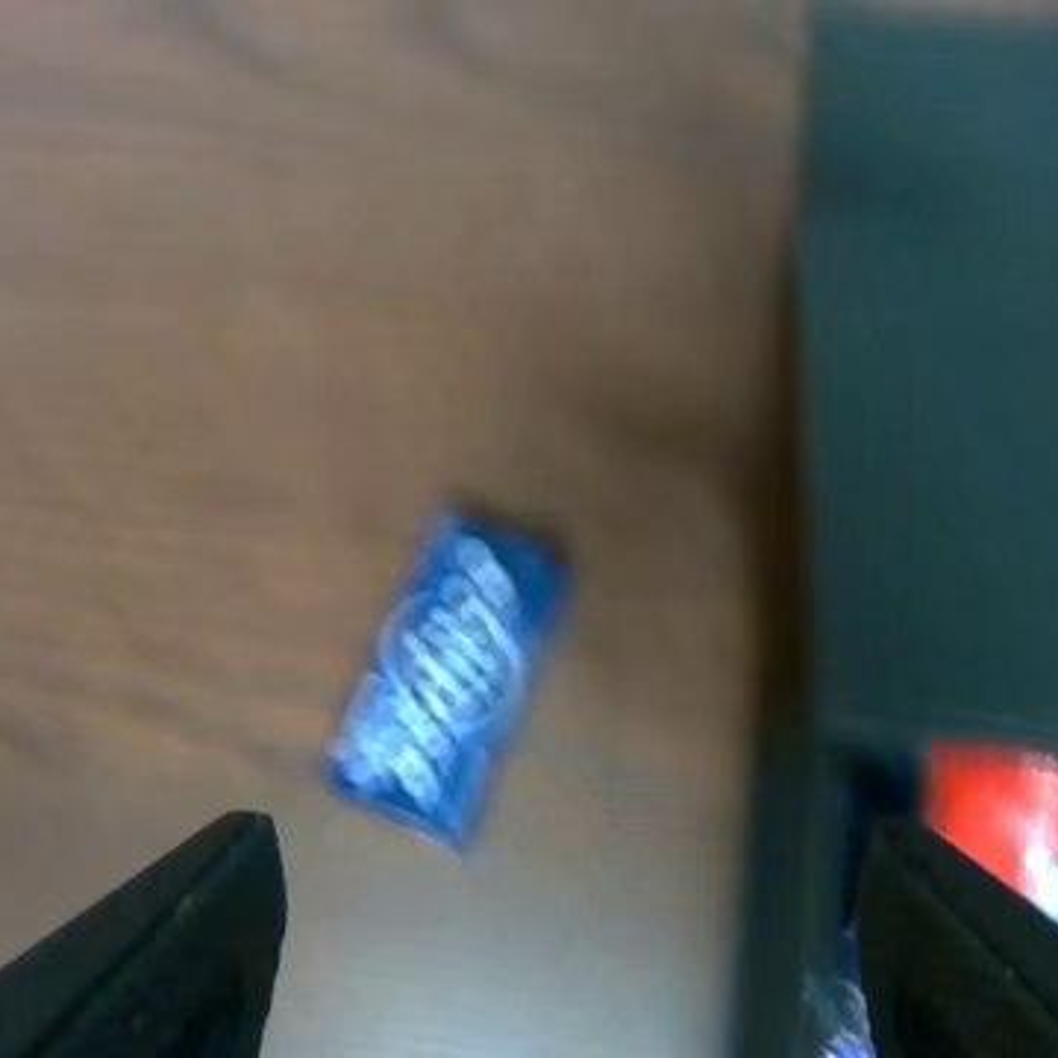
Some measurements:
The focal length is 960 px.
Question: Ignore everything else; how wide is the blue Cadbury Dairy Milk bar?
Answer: 4.1cm

